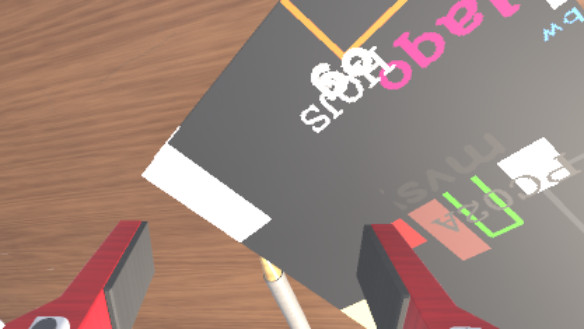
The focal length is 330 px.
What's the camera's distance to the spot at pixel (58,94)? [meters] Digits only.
0.116
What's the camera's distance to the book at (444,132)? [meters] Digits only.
0.105
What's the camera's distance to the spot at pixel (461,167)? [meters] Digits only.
0.112
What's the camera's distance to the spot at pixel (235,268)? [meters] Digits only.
0.171
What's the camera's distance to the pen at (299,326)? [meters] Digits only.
0.180
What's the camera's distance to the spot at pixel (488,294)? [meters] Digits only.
0.147
